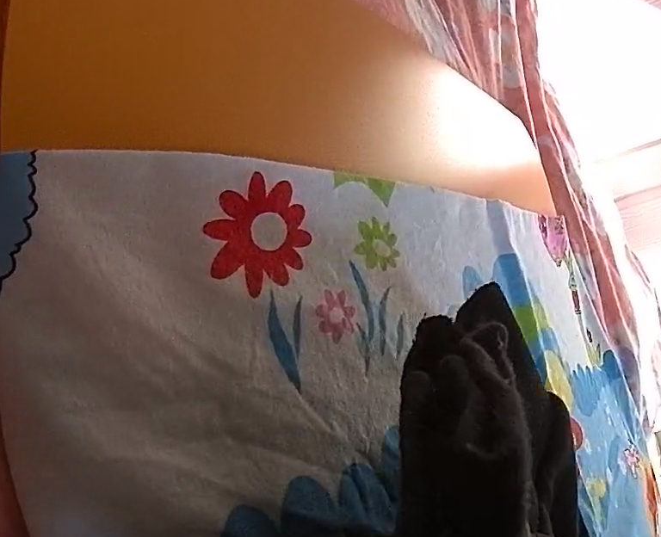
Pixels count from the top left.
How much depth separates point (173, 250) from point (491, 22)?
46.2cm
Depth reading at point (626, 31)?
85.8cm
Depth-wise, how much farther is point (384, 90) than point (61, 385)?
18.0cm
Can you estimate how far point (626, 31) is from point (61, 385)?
108.5cm
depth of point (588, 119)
91.2cm
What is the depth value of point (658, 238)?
84.8cm
